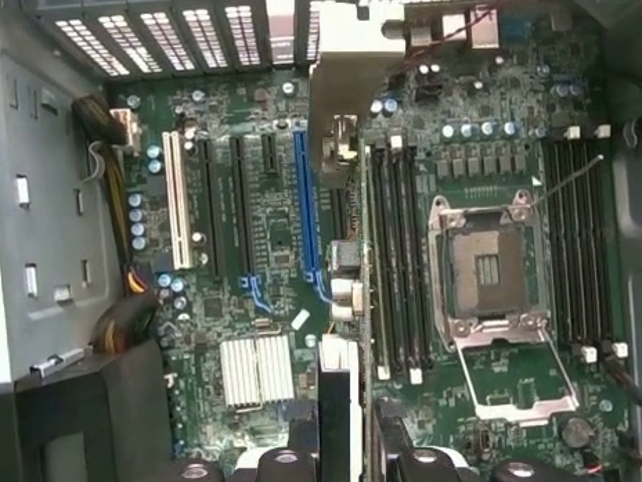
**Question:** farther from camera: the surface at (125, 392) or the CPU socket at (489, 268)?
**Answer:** the CPU socket at (489, 268)

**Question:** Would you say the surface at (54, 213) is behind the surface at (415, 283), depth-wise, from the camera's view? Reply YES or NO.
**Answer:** NO

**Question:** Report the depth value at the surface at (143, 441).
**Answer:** 27.9 cm

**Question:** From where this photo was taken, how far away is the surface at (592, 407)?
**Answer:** 36.2 cm

